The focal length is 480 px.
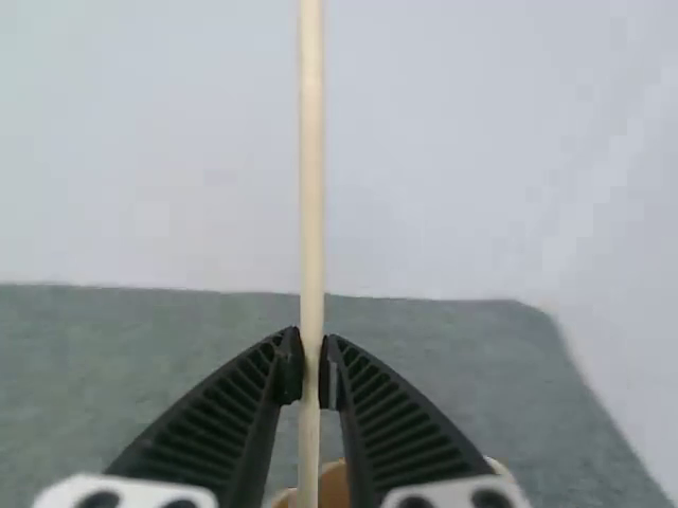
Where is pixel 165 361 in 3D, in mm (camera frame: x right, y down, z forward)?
(-186, 109, 486)

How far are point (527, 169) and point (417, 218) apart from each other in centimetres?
13.0

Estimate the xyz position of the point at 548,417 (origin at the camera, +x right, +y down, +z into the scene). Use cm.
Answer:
(22.3, 18.3, 53.9)

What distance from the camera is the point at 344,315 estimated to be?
1.945 ft

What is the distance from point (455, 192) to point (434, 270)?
119 mm

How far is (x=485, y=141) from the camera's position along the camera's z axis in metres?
0.50

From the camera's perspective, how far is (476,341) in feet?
2.00

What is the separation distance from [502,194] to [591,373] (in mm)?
260

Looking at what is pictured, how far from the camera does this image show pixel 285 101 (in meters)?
0.45

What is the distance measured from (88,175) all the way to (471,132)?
15.31 inches

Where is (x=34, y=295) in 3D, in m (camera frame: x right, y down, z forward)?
(-0.342, 0.045, 0.521)

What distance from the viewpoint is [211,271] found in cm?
57.1

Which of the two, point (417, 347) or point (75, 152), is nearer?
point (75, 152)

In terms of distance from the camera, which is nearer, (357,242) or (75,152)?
(75,152)

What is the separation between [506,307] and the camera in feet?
2.23

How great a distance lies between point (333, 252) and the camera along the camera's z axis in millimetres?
575

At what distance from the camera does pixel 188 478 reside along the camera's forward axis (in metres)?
0.08

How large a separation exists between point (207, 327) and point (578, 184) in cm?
45.4

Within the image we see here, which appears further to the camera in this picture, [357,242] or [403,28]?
[357,242]

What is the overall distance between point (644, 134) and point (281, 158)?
391 millimetres

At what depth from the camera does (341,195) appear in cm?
52.5
